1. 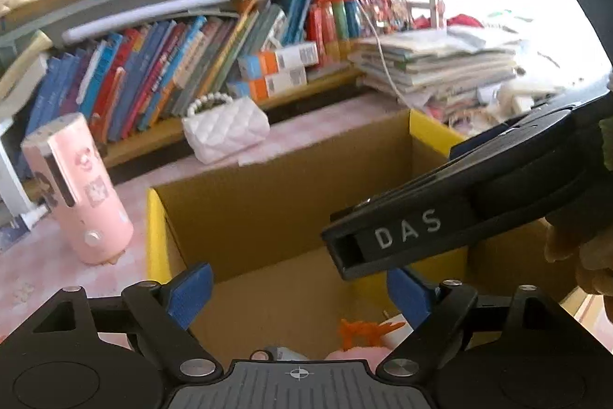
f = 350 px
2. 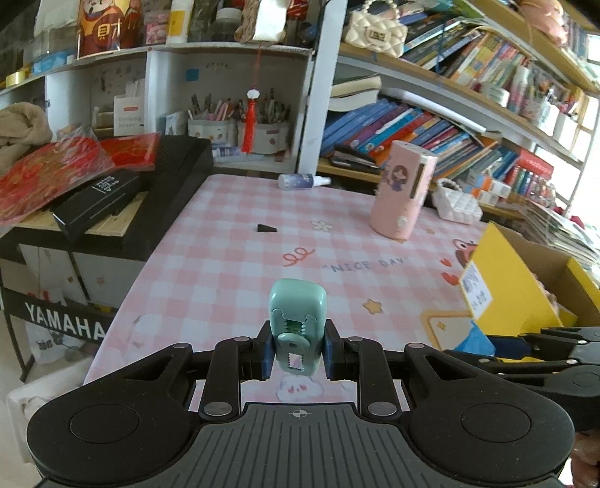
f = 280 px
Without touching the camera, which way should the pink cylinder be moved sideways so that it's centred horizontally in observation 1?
right
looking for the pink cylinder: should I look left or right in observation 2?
right
